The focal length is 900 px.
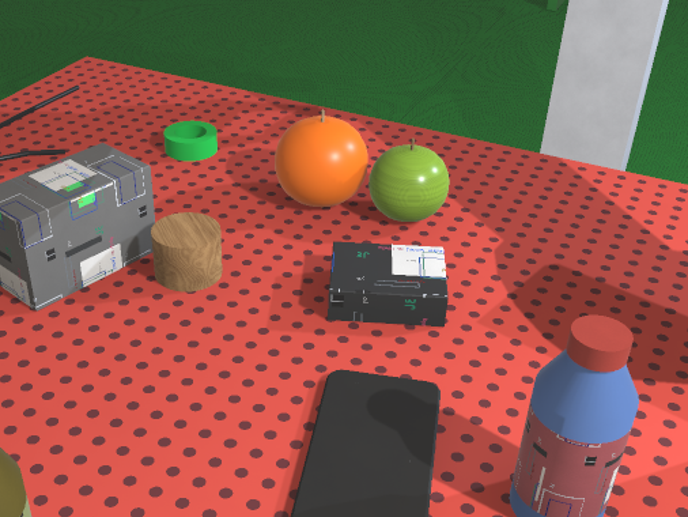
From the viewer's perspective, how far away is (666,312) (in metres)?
0.696

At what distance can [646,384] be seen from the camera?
62.3cm

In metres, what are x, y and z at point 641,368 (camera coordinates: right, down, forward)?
(0.205, 0.076, 0.638)

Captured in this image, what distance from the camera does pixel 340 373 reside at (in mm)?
604

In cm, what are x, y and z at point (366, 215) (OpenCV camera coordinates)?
(1.9, -3.8, 79.9)

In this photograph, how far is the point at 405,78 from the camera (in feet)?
9.396

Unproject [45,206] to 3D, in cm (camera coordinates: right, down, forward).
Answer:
(-21.4, -3.8, 63.5)

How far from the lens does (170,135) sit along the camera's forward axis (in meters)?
0.877

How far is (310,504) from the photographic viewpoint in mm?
505

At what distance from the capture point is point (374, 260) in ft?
2.257

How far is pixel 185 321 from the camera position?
0.657 metres

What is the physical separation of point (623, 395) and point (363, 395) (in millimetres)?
180

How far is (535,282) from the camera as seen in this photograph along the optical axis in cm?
72.2

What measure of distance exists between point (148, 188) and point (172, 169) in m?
0.159

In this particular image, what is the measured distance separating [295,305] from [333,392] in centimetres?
11.1
